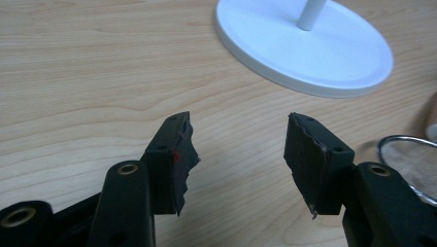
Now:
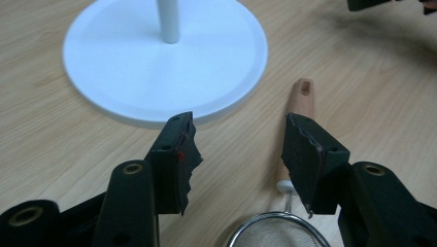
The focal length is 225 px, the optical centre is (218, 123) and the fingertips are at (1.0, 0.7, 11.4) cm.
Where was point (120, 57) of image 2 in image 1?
[260, 25]
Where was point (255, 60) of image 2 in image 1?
[378, 67]
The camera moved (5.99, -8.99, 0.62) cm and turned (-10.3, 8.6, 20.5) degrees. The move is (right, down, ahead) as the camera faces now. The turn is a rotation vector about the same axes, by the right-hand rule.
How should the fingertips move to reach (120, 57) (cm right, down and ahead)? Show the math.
Same point in image 1: (260, 25)
Lens distortion: small
With the camera's turn undone = (260, 25) rotated by (10.3, -8.6, -20.5) degrees = (181, -30)
Disparity in y = -30 - 57 = -87 px
Pixels from centre = -30 - 123 = -153 px
Depth = (focal length * move down - pixels from centre * move ahead) / disparity = (225 * (-8.99) - (-153) * 0.62) / (-87) = (-2022.75 - (-94.86)) / (-87) = -1927.89 / (-87) = 22.2 cm
Right of the camera: about -9.8 cm
Down from the camera: about -6.6 cm
From the fingertips = (right, down, depth) - fingertips = (-9.8, -6.6, 22.2) - (1.0, 0.7, 11.4) = (-10.8, -7.3, 10.8) cm
Between the fingers? no
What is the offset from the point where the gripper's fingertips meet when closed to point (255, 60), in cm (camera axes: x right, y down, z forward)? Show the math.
Same point in image 1: (378, 67)
Lens distortion: small
With the camera's turn undone = (378, 67) rotated by (10.3, -8.6, -20.5) degrees = (307, -19)
Disparity in y = -19 - 60 = -79 px
Pixels from centre = -19 - 123 = -142 px
Depth = (focal length * move down - pixels from centre * move ahead) / disparity = (225 * (-8.99) - (-142) * 0.62) / (-79) = (-2022.75 - (-88.04)) / (-79) = -1934.71 / (-79) = 24.5 cm
Right of the camera = (x - centre x) * depth / focal length = (255 - 218) * 24.5 / 225 = 4.0 cm
Down from the camera = (y - centre y) * depth / focal length = (60 - 123) * 24.5 / 225 = -6.9 cm
From the fingertips = (right, down, depth) - fingertips = (4.0, -6.9, 24.5) - (1.0, 0.7, 11.4) = (3.0, -7.6, 13.1) cm
Between the fingers? no
